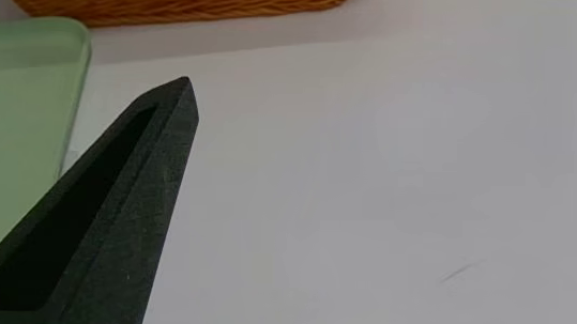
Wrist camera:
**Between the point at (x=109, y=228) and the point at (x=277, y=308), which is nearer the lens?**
The point at (x=109, y=228)

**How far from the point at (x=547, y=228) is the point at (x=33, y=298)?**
296mm

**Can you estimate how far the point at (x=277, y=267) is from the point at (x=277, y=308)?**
23mm

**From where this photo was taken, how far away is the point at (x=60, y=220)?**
90mm

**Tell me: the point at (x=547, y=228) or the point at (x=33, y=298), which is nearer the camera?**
The point at (x=33, y=298)

